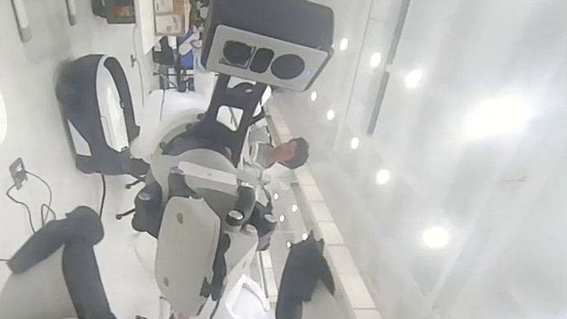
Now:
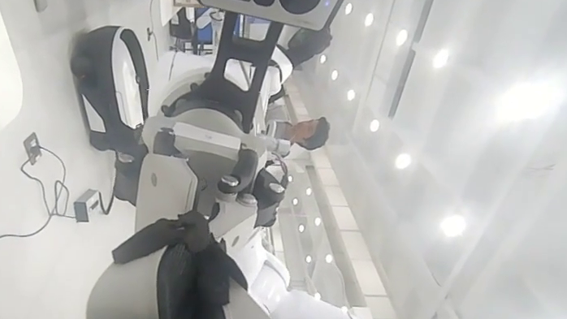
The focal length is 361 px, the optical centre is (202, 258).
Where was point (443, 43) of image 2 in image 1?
[415, 65]
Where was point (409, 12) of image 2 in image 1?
[381, 36]
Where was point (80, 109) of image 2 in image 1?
[65, 133]
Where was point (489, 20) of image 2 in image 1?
[456, 43]
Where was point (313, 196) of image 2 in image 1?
[299, 213]
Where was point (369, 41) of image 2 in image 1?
[345, 64]
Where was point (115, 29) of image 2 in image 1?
[99, 57]
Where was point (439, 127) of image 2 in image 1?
[416, 143]
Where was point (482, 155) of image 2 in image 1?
[459, 168]
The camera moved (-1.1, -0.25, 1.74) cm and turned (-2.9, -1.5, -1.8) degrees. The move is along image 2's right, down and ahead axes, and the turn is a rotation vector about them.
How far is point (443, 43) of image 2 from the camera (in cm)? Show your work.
In image 1: (415, 65)
Lens distortion: small
Corrected for the turn = (415, 65) rotated by (2.9, 1.5, 1.8) degrees = (441, 45)
Parallax in x = 441 - 443 = -2 px, too small to triangulate
Depth by eye ≈ 457.3 cm
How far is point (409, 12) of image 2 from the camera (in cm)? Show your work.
In image 1: (381, 36)
Lens distortion: small
Corrected for the turn = (381, 36) rotated by (2.9, 1.5, 1.8) degrees = (407, 13)
Parallax in x = 407 - 409 = -2 px, too small to triangulate
Depth by eye ≈ 504.7 cm
